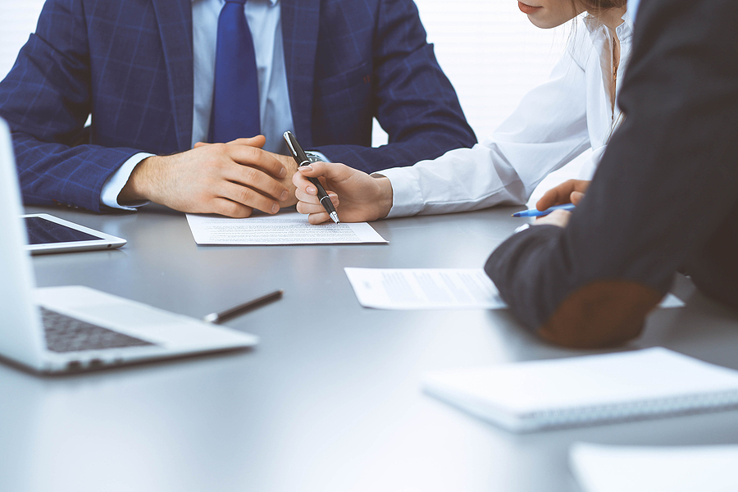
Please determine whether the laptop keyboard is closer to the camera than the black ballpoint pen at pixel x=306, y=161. yes
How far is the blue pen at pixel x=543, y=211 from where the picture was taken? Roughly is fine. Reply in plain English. Relative to the camera, the blue pen at pixel x=543, y=211 sits at a depth of 107 cm.
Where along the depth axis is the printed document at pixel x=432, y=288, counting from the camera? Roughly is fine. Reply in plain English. In this image, the depth of the printed document at pixel x=432, y=288 is roughly 89 cm.
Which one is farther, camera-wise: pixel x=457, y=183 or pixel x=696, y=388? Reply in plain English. Depth comparison of pixel x=457, y=183 and pixel x=696, y=388: the farther is pixel x=457, y=183.
